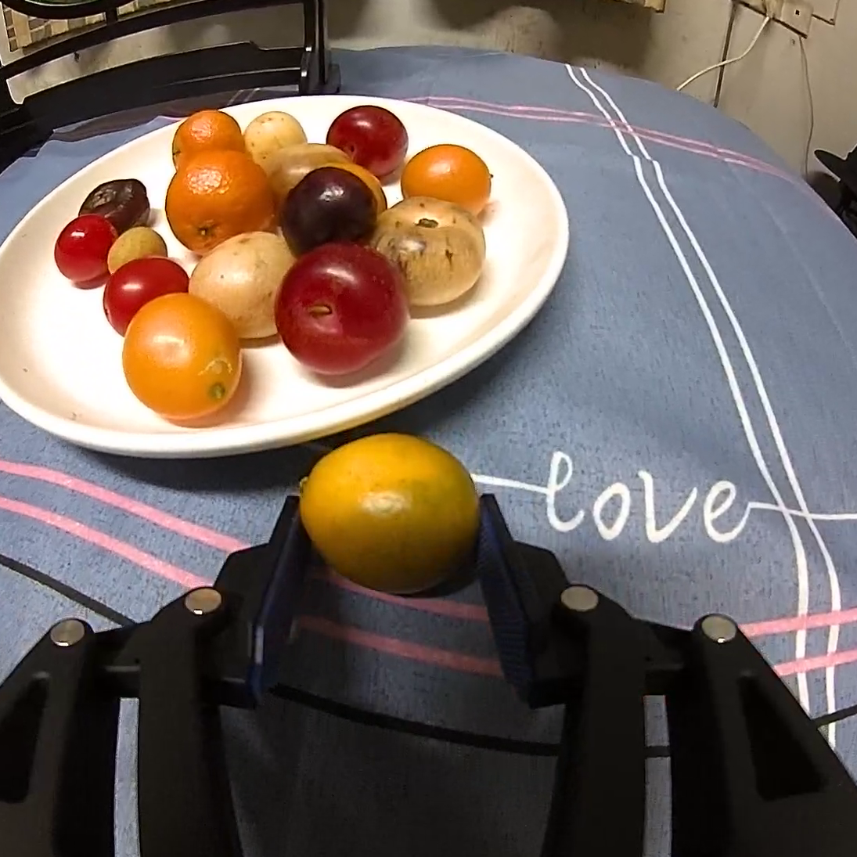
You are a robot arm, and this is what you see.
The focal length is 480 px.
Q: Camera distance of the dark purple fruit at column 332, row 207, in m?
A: roughly 0.141 metres
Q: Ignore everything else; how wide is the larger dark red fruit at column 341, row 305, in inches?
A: roughly 1.5 inches
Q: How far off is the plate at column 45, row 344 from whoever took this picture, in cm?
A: roughly 15.6 centimetres
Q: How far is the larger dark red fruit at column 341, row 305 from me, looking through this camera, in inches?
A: roughly 4.9 inches
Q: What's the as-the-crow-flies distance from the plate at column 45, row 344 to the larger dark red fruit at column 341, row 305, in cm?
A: roughly 12.9 centimetres
